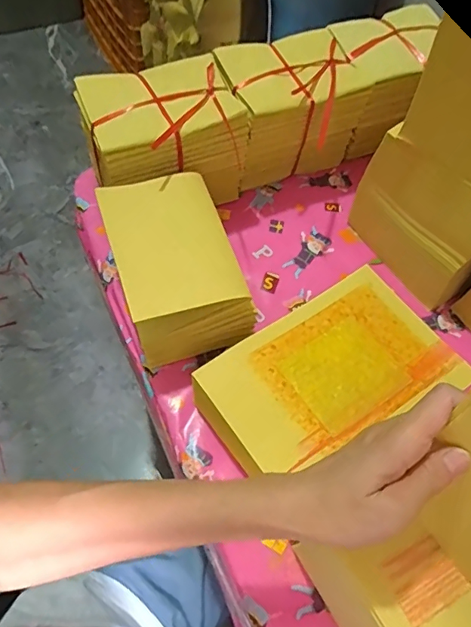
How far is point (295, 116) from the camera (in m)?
0.57
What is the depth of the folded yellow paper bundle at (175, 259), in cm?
51.7
